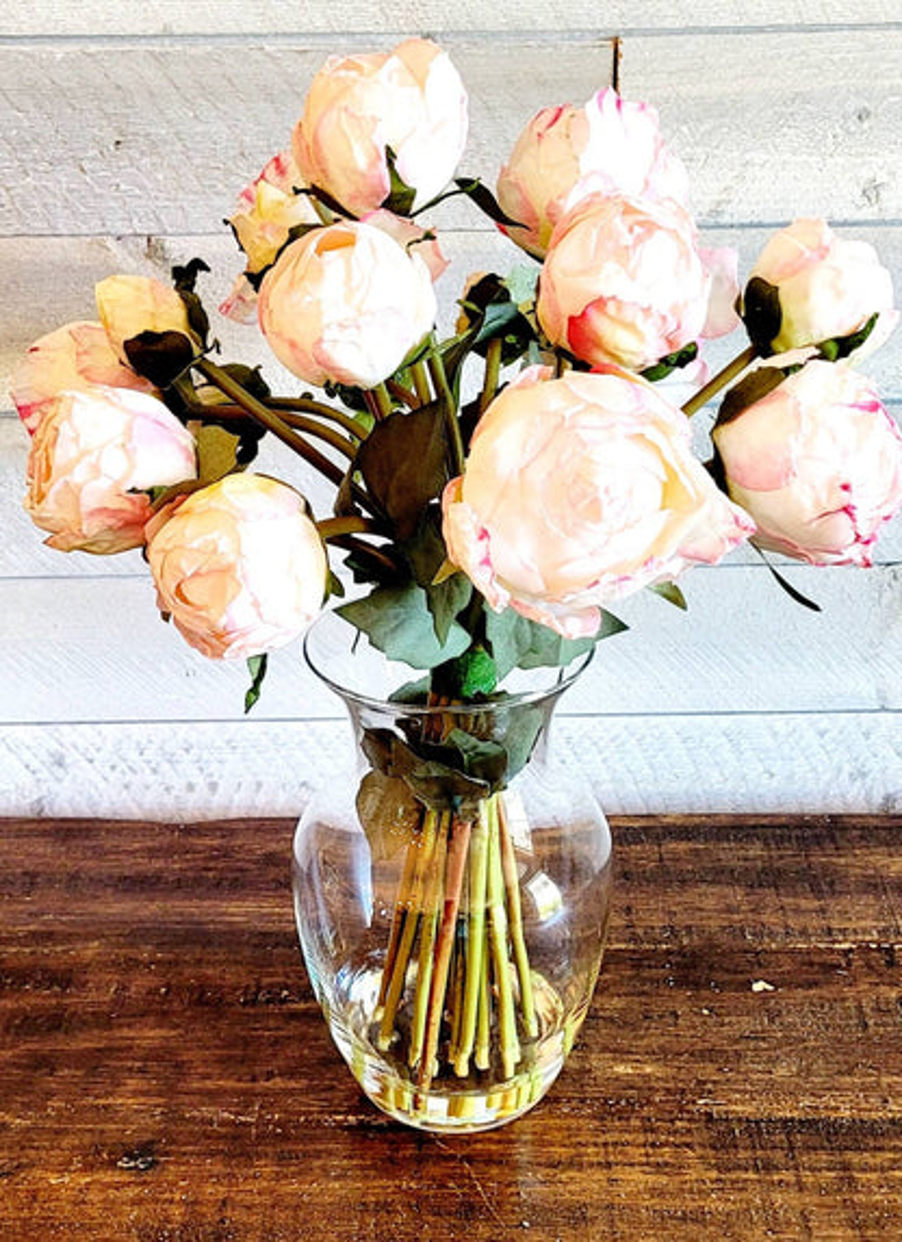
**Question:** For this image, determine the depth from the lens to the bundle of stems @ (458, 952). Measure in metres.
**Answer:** about 1.000 meters

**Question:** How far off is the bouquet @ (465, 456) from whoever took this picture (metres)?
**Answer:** about 0.915 meters

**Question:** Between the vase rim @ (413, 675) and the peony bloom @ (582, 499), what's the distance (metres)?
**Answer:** about 0.257 meters

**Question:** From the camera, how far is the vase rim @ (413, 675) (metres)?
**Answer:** about 1.024 meters

